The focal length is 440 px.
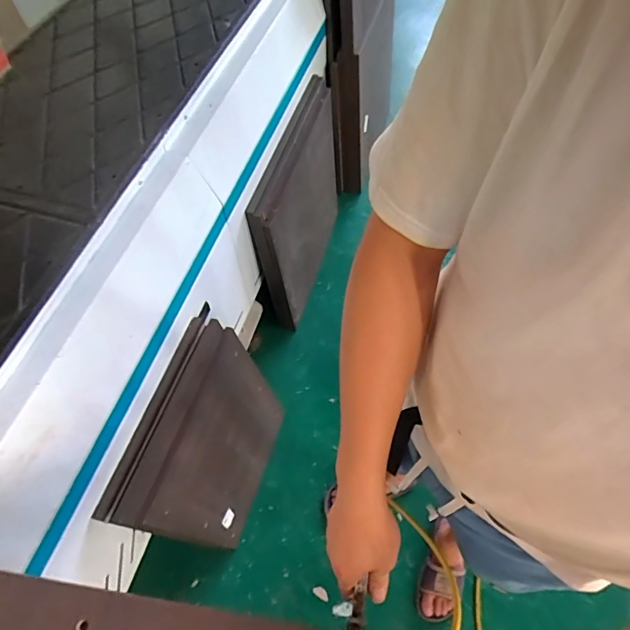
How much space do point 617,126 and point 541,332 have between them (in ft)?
0.40

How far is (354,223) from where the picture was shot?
6.320ft

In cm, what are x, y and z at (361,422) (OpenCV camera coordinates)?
(4.6, 10.6, 43.2)

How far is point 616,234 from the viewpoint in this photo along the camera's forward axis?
0.21 m

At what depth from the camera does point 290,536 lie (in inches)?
50.49

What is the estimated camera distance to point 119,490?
0.81 m

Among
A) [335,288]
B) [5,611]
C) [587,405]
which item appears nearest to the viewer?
[587,405]

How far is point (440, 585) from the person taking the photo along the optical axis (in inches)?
45.92

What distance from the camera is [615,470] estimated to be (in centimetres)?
27.6

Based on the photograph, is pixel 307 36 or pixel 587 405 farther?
pixel 307 36

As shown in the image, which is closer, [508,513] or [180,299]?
[508,513]

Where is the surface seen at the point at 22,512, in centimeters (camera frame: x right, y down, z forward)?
(-41.7, 28.3, 63.9)

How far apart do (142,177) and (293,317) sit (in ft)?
2.86

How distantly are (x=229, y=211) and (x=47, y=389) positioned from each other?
21.80 inches

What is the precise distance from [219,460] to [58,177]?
68.7cm

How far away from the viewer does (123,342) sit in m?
0.80

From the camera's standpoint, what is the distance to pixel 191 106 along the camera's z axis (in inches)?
38.14

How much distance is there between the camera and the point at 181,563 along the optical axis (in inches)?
49.41

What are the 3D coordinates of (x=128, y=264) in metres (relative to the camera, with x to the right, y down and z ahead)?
(-0.337, -0.091, 0.810)

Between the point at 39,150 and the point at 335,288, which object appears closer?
the point at 39,150

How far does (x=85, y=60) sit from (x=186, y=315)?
0.69 m

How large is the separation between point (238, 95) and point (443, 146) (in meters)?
0.91

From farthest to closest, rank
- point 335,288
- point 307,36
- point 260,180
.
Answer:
point 335,288 → point 307,36 → point 260,180
